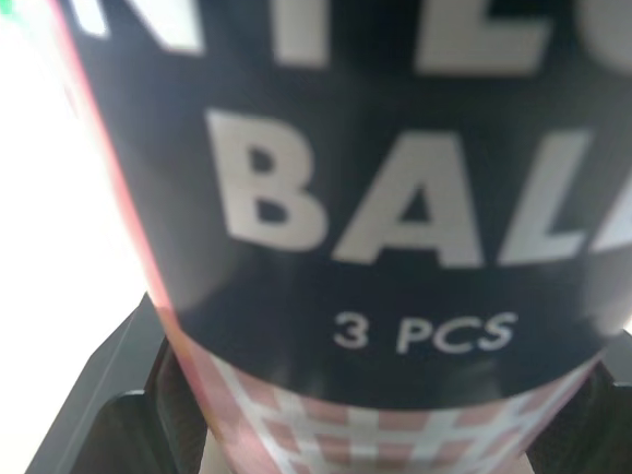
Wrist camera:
Between the surface at (164, 466) and the surface at (436, 132), what's closest to the camera?
Answer:
the surface at (436, 132)
I want to know how far the surface at (148, 126) is from the camera. Round it.
Answer:
4 cm
Check: the surface at (400, 459) nearer than 3 cm to camera?
Answer:
no
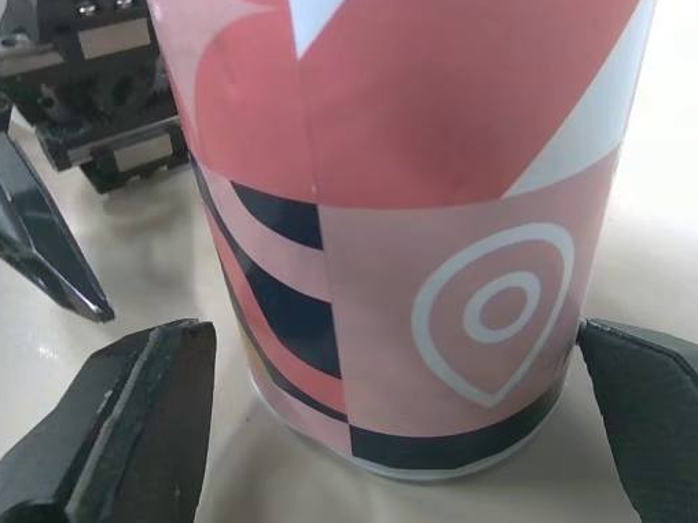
Between the tube seen at (428, 199) and the surface at (406, 516), what's closest to the camera?
Answer:
the tube seen at (428, 199)
I want to know how far the surface at (287, 251) is from the camera. Round it.
Answer:
7 cm
Check: the surface at (473, 96) nearer than 10 cm to camera?
Answer:
yes
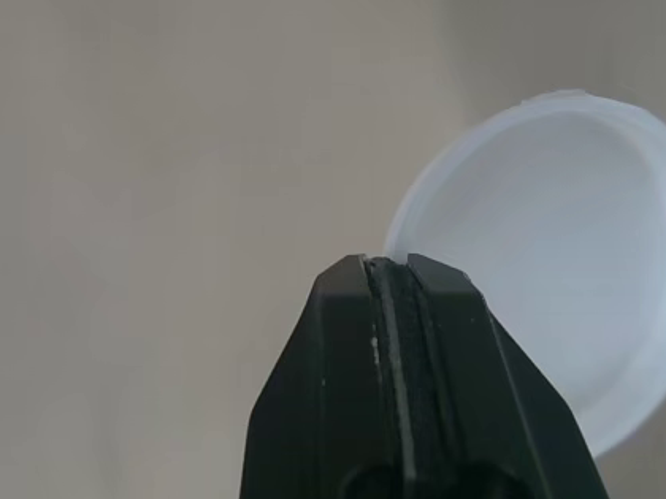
Between the surface at (300, 423) and the surface at (503, 225), what's closest to the camera?
Answer:
the surface at (300, 423)
I want to know how far the surface at (508, 257) is from the camera. Round it.
Answer:
12 cm
Check: the lid seen at (570, 276) nearer than 30 cm to camera?
Answer:
yes
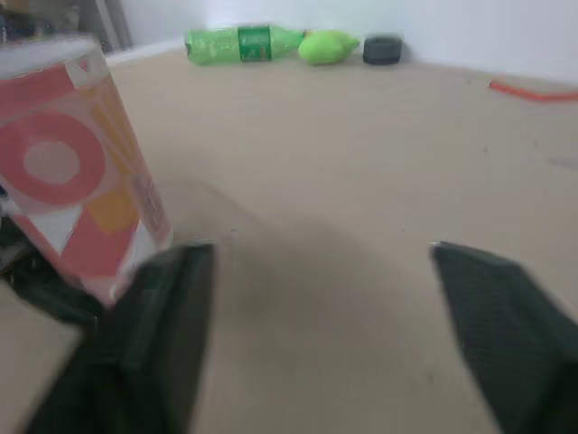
Between the surface at (468, 83) and the surface at (13, 182), what's closest to the camera?
Answer:
the surface at (13, 182)
I want to know how far the surface at (20, 138) is from the camera. Round it.
Answer:
14 cm
Check: the tube seen at (77, 173) nearer than 30 cm to camera?
Answer:
yes
